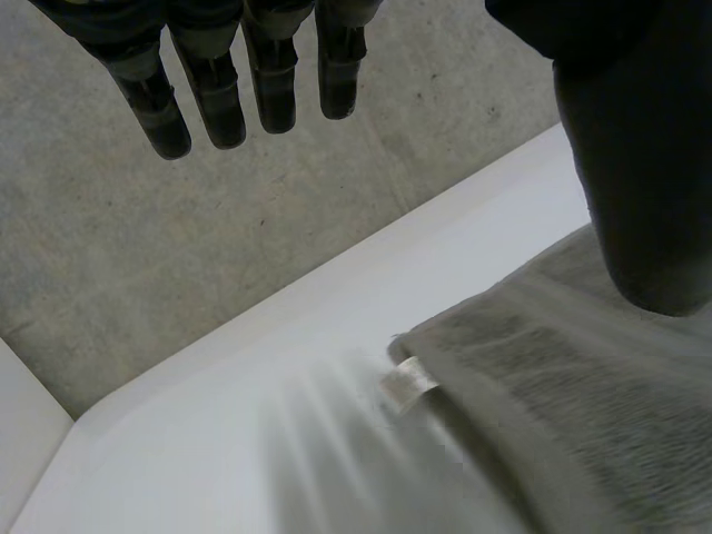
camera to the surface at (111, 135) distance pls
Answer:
21.9 inches.
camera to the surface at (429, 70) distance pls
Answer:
26.5 inches.
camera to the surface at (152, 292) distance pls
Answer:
23.7 inches.
